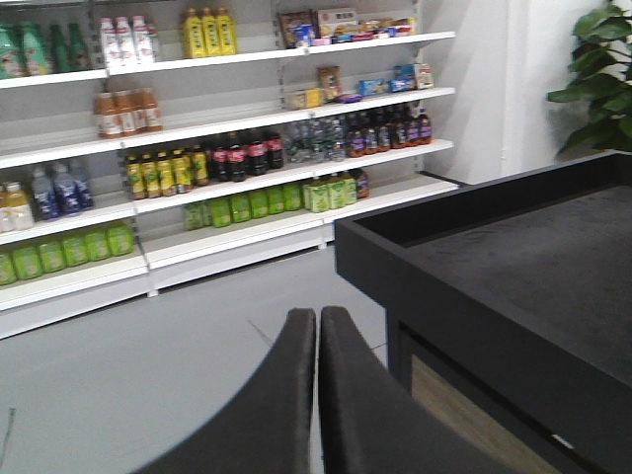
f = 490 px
camera depth of the plant @ <602, 59>: 2.43 meters
camera depth of the surface at <344, 156>: 2.67 meters
camera depth of the surface at <348, 154>: 2.70 meters
camera depth of the surface at <226, 283>: 2.32 meters
camera depth of the surface at <229, 311>: 2.07 meters
